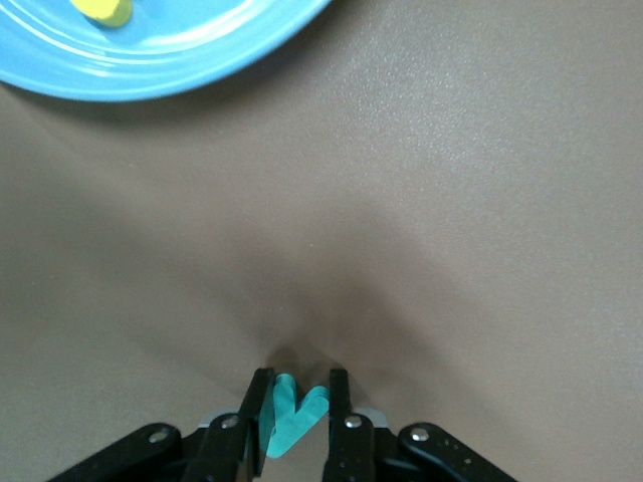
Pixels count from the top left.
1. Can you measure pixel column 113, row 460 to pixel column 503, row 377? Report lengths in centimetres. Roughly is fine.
13 centimetres.
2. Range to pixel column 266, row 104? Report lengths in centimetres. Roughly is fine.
14 centimetres.
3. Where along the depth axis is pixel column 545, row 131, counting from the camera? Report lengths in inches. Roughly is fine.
5 inches.
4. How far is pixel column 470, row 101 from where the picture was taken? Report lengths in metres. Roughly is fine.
0.14 metres.
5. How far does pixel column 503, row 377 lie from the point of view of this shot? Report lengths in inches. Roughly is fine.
6 inches.
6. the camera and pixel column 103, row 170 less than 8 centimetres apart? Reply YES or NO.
NO.
